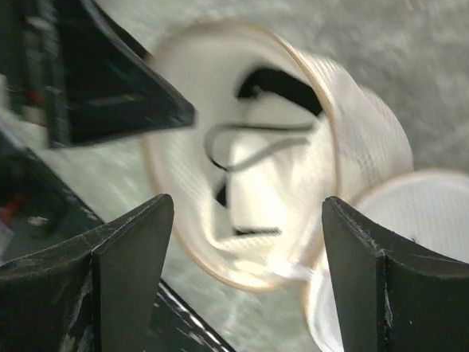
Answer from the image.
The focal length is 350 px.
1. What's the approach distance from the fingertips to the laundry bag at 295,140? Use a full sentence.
Ignoring sideways offset, the laundry bag at 295,140 is ahead of the fingertips along the approach axis by 11.2 centimetres.
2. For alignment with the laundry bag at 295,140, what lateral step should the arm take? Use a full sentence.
Seen from the wrist camera, the laundry bag at 295,140 is offset from the fingertips by 3.4 centimetres to the right.
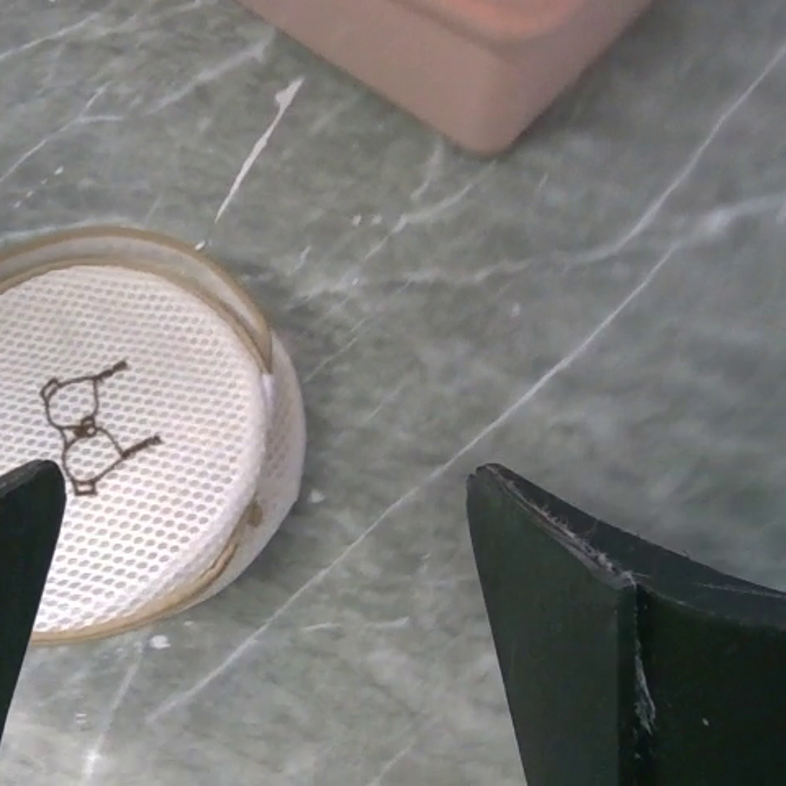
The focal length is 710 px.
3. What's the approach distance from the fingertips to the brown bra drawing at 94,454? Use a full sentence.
Ignoring sideways offset, the brown bra drawing at 94,454 is ahead of the fingertips along the approach axis by 7.8 centimetres.
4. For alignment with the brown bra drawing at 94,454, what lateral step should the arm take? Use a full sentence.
Seen from the wrist camera, the brown bra drawing at 94,454 is offset from the fingertips by 7.2 centimetres to the left.
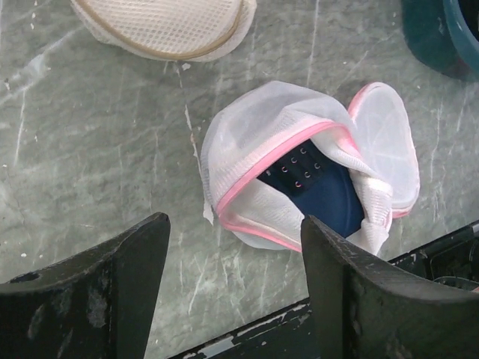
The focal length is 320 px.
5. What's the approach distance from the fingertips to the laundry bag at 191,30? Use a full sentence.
Ignoring sideways offset, the laundry bag at 191,30 is ahead of the fingertips along the approach axis by 19.1 centimetres.
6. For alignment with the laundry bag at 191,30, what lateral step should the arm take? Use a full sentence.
Seen from the wrist camera, the laundry bag at 191,30 is offset from the fingertips by 4.3 centimetres to the left.
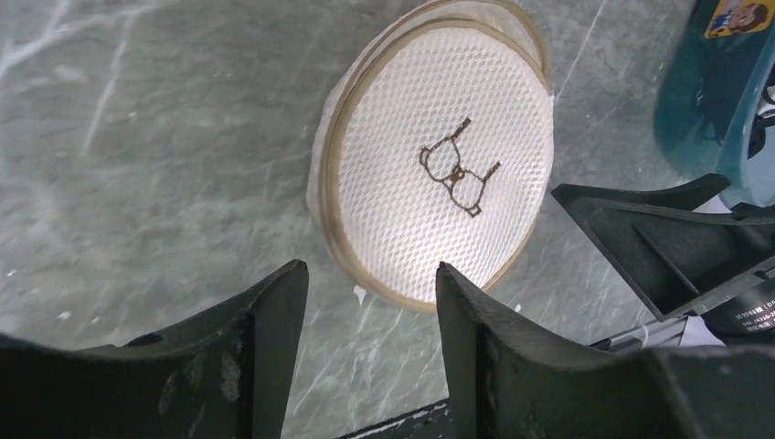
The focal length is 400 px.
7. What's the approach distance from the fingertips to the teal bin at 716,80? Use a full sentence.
Ignoring sideways offset, the teal bin is ahead of the fingertips along the approach axis by 25.8 centimetres.
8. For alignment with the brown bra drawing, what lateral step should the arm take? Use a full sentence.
Seen from the wrist camera, the brown bra drawing is offset from the fingertips by 5.1 centimetres to the right.
